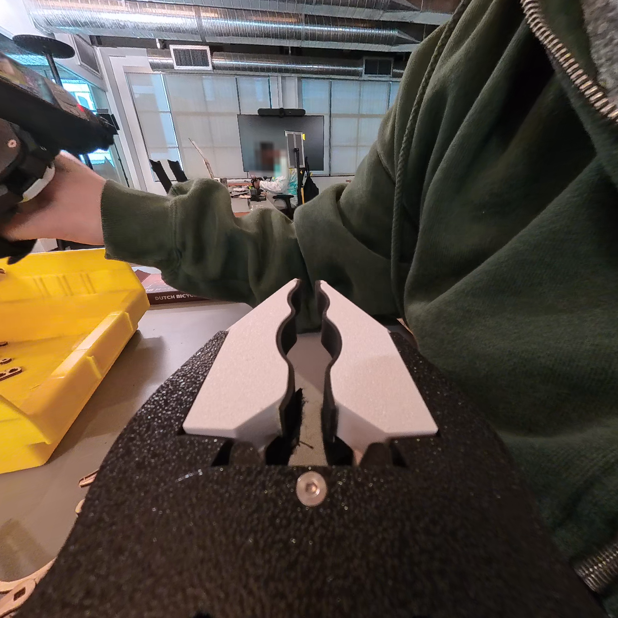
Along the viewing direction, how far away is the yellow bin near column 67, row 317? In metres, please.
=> around 0.314 m
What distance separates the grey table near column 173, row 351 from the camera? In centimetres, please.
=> around 29.2 cm
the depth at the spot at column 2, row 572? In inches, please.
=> around 5.1 in
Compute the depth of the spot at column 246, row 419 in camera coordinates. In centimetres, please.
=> around 6.6 cm
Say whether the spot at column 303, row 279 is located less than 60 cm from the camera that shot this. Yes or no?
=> yes
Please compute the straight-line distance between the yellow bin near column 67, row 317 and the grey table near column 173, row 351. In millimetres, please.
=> around 147 mm
